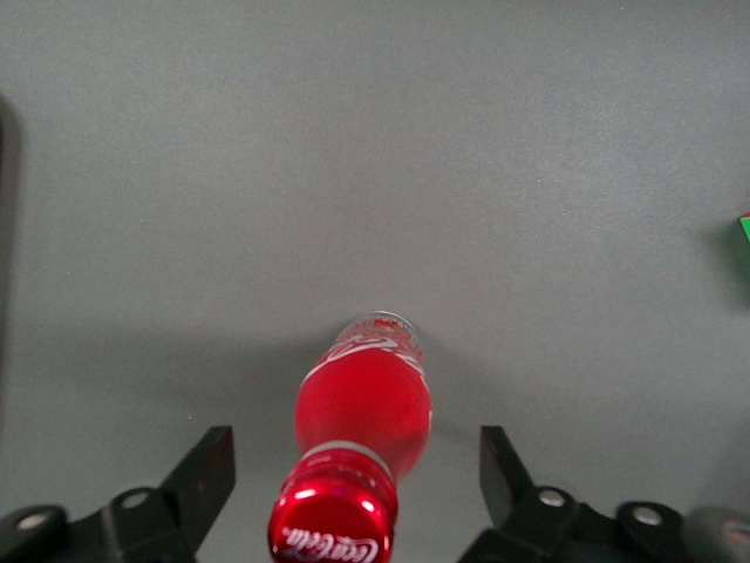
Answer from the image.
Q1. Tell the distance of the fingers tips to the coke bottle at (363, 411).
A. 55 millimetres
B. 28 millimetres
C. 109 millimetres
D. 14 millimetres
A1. D

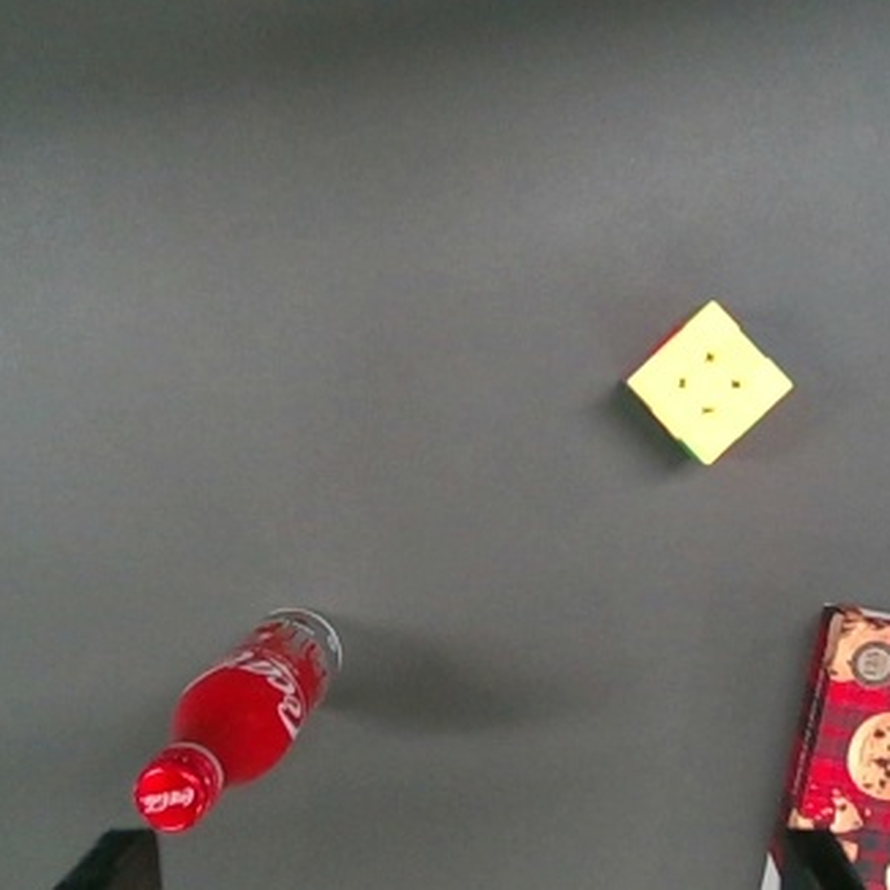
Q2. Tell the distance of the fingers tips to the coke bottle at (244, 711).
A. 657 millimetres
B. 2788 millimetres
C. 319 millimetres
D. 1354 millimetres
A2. C

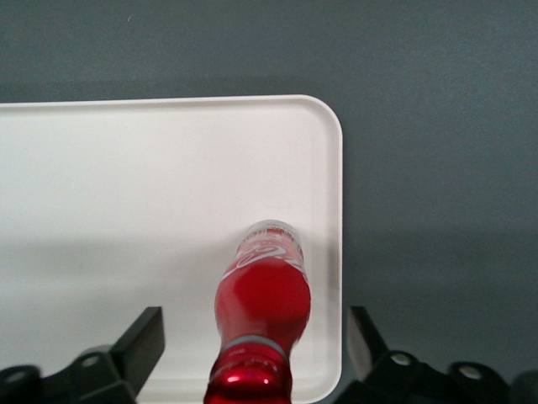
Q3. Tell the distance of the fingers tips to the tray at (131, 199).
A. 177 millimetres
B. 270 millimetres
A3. A

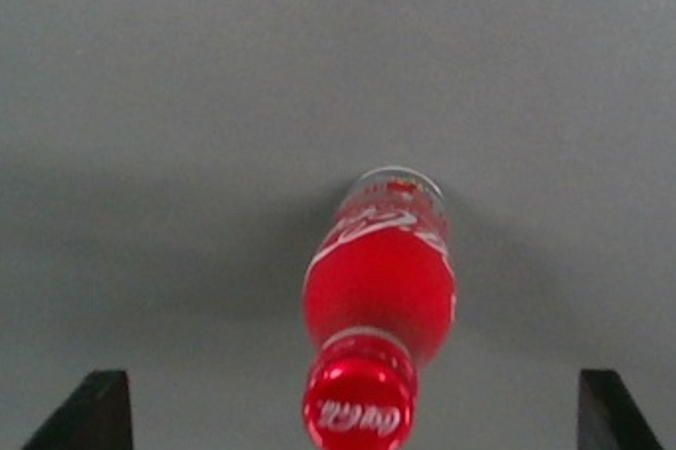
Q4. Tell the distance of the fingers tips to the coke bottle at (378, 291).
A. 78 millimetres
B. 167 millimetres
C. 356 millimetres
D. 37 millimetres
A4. A

